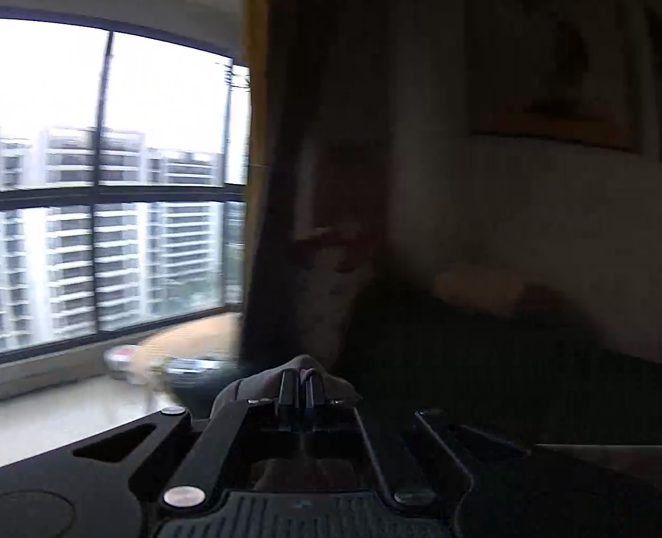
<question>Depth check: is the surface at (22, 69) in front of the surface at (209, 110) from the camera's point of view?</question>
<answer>Yes</answer>
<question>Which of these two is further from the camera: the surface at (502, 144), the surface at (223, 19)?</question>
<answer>It would be the surface at (223, 19).</answer>
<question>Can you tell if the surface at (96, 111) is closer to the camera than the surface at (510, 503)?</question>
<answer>No</answer>
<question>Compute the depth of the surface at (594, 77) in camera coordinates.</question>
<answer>Somewhere near 0.87 m.</answer>
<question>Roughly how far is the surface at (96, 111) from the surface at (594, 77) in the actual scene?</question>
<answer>It comes to 2.20 m.</answer>
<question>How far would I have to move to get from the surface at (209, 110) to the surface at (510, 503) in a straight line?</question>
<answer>Around 2.49 m.</answer>
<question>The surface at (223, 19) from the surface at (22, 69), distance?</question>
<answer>roughly 1.27 m</answer>
